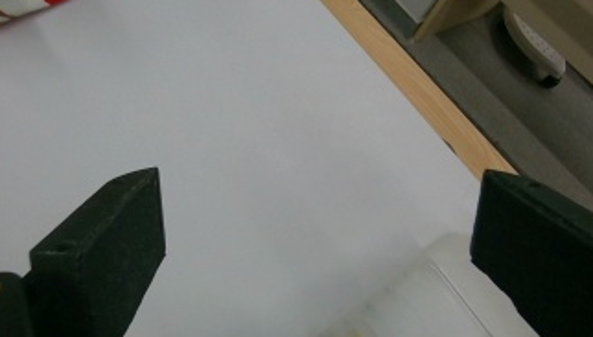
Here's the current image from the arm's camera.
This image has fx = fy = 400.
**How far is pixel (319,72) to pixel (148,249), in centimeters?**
They're about 39.8 centimeters apart.

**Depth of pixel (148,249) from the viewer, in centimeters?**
Roughly 8.6 centimeters.

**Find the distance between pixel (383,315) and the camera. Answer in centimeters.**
Pixel (383,315) sits about 33.6 centimeters away.

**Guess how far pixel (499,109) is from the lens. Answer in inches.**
Estimated at 61.0 inches.

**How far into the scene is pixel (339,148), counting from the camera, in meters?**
About 0.412 meters.

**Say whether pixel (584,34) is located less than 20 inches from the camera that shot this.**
no

